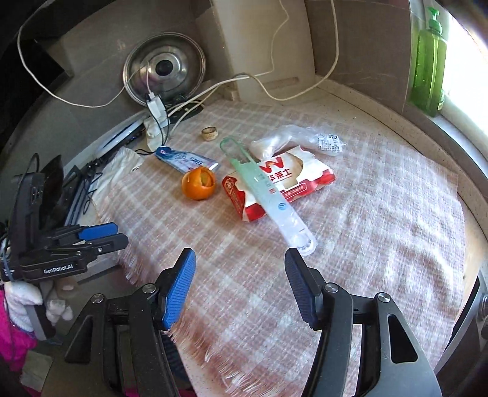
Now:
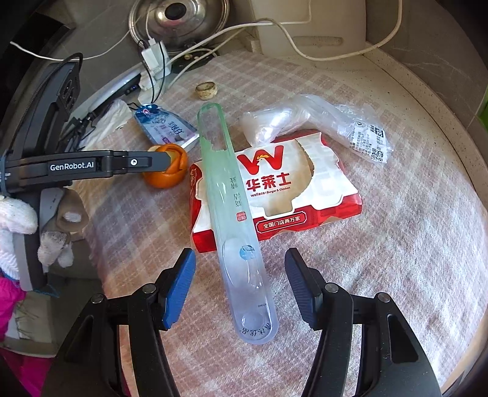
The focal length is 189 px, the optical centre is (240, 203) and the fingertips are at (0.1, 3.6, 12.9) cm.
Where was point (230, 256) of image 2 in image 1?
[274, 211]
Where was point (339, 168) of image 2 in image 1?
[316, 158]
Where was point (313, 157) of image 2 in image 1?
[300, 157]
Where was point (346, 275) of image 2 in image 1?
[340, 214]
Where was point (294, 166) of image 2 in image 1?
[290, 164]
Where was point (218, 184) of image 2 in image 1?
[252, 179]
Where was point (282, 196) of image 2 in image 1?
[289, 180]
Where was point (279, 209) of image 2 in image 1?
[290, 185]
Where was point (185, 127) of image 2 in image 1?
[204, 159]
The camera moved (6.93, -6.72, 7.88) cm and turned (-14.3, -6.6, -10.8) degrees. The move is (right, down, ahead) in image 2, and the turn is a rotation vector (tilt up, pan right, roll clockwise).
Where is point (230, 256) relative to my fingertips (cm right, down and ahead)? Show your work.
In image 1: (274, 211)
Lens distortion: small
With the camera's turn undone = (274, 211) rotated by (14.3, 6.6, 10.8) degrees = (300, 172)
Parallax in y = 172 - 256 = -84 px
Pixels from centre = 172 - 203 = -31 px
Depth = (focal length * move down - pixels from centre * move ahead) / parallax = (189 * (-6.72) - (-31) * 7.88) / (-84) = (-1270.08 - (-244.28)) / (-84) = -1025.8 / (-84) = 12.2 cm
Right of the camera: about -0.7 cm
Down from the camera: about 3.6 cm
Offset = (right, down, depth) - fingertips = (-0.7, 3.6, 12.2) - (0.1, 3.6, 12.9) = (-0.8, 0.0, -0.7) cm
Between the fingers? yes
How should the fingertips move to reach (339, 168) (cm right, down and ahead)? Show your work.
In image 1: (316, 158)
Lens distortion: significant, but it mostly cancels in the depth
With the camera's turn undone = (316, 158) rotated by (14.3, 6.6, 10.8) degrees = (364, 120)
Parallax in y = 120 - 168 = -48 px
Pixels from centre = 120 - 203 = -83 px
Depth = (focal length * move down - pixels from centre * move ahead) / parallax = (189 * (-6.72) - (-83) * 7.88) / (-48) = (-1270.08 - (-654.04)) / (-48) = -616.04 / (-48) = 12.8 cm
Right of the camera: about 7.6 cm
Down from the camera: about -2.7 cm
Offset = (right, down, depth) - fingertips = (7.6, -2.7, 12.8) - (0.1, 3.6, 12.9) = (7.5, -6.3, -0.1) cm
Between the fingers? no
